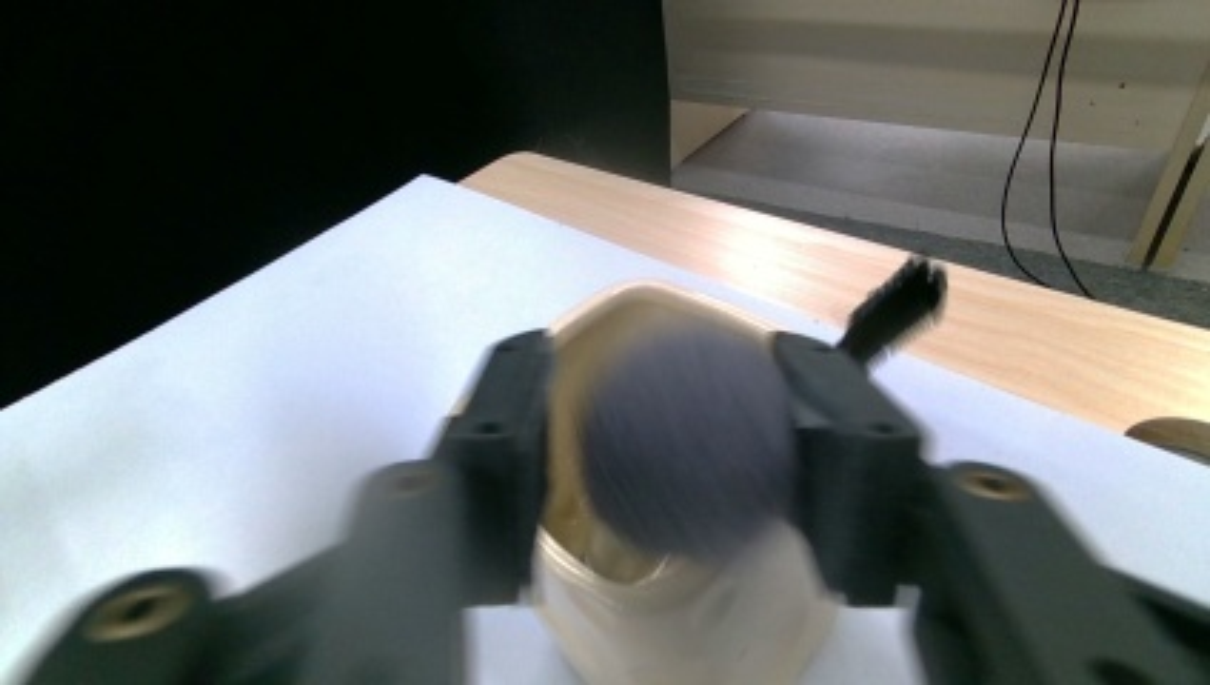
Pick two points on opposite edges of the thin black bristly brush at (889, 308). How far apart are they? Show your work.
Physical size: about 1.1 cm
Opposite edges: (875, 292), (912, 332)
Size in pixels = sqrt((912 - 875)^2 + (332 - 292)^2) = 54 px
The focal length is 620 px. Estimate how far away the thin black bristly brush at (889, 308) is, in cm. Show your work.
Depth = focal length * physical size / size in pixels = 620 * 1.1 / 54 = 12.6 cm
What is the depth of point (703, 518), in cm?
8.0
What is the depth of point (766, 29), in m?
1.314
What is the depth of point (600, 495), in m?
0.085
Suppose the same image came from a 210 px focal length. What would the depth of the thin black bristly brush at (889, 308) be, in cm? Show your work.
Depth = focal length * physical size / size in pixels = 210 * 1.1 / 54 = 4.3 cm
